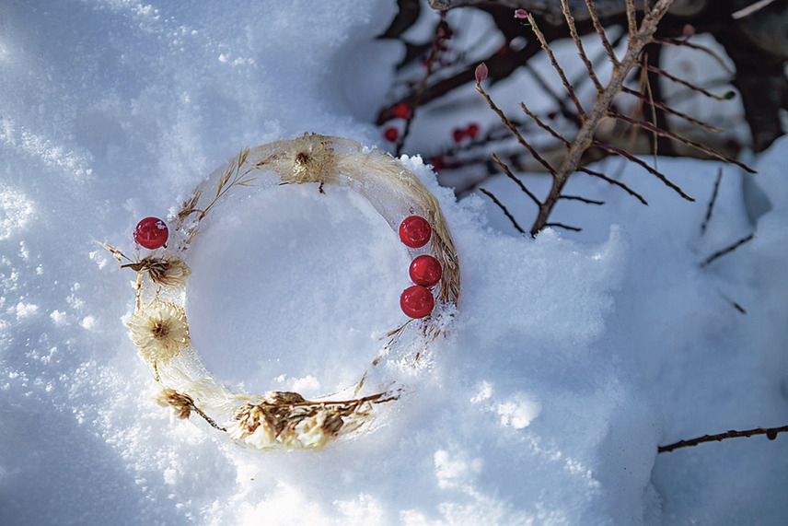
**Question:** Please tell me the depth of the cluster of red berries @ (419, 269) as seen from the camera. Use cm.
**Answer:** 34.1

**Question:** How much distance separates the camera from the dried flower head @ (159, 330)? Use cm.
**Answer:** 33.1

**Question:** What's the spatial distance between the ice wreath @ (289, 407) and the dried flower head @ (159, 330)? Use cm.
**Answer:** 7.1

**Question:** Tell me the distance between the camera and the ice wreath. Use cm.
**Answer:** 32.8

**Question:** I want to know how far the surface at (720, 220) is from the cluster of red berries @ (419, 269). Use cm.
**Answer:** 19.1

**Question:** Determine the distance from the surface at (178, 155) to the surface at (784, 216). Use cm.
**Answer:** 33.0

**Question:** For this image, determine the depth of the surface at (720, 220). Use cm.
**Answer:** 40.9

